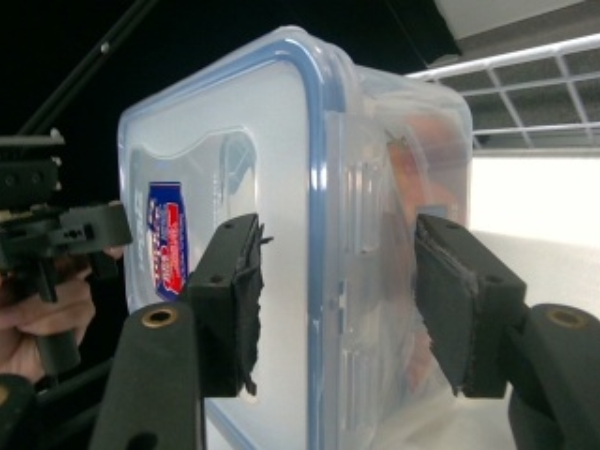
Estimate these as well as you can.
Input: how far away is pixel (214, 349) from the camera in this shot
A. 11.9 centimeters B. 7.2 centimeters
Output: B
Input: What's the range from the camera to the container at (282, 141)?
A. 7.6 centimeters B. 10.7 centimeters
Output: B
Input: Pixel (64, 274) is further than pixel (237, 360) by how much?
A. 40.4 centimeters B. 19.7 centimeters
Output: B
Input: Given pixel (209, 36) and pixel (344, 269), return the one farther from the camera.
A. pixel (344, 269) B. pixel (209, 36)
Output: B
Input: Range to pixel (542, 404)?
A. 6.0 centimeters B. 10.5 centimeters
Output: A
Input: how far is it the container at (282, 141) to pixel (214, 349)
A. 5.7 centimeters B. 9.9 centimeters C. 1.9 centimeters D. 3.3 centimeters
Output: A
